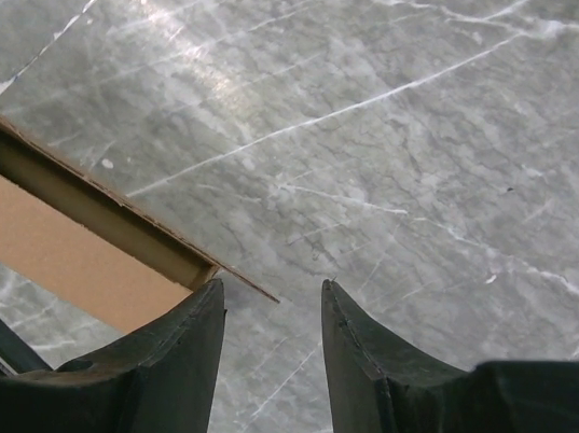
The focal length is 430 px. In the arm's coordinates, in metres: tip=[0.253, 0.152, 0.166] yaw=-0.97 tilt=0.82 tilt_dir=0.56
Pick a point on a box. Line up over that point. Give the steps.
Box: at (9, 196)
Going straight down, the gripper lands at: (272, 251)
Error right in the image ≈ -0.097 m
Error up in the image ≈ 0.033 m
Image right, in the arm's axes = (cos(yaw), sin(yaw)) = (cos(-0.97), sin(-0.97)) = (0.565, -0.825)
Image up, in the arm's axes = (-sin(yaw), cos(yaw)) = (0.825, 0.565)
Move = error right · image right + error up · image up = -0.097 · (0.565, -0.825) + 0.033 · (0.825, 0.565) = (-0.028, 0.099) m
New position = tip + move = (0.253, 0.152) + (-0.028, 0.099) = (0.225, 0.251) m
Length of the move = √((-0.028)² + 0.099²) = 0.103 m
Lined up already (within 0.02 m)? 0.103 ≥ 0.02, so no
